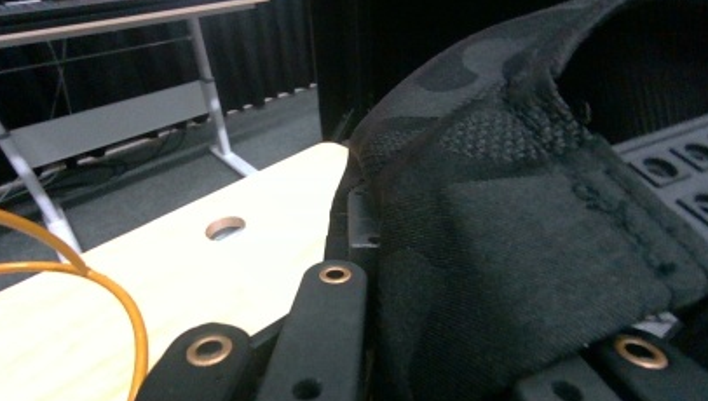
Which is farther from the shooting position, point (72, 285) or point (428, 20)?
point (428, 20)

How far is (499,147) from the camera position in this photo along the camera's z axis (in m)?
0.074

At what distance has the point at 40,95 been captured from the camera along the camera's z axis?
5.071 feet

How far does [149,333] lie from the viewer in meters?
0.345

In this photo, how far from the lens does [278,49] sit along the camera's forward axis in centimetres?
231.5

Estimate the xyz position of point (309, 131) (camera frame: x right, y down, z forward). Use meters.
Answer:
(-0.248, -0.382, 2.103)

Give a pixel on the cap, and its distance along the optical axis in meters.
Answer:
(520, 211), 0.067 meters

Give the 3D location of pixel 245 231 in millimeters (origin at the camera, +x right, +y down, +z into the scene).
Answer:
(-134, 38, 464)

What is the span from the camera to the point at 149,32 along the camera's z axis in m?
1.755

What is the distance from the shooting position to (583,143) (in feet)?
0.233

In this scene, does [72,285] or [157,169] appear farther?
[157,169]

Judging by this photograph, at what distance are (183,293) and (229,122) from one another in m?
2.019

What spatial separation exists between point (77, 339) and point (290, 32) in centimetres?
229.1

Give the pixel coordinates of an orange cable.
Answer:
(121, 295)

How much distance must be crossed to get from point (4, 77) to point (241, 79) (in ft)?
3.540

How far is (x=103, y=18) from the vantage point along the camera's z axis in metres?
0.889

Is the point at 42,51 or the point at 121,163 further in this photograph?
the point at 121,163

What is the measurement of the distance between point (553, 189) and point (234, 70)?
2365mm

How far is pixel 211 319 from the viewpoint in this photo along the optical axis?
0.356m
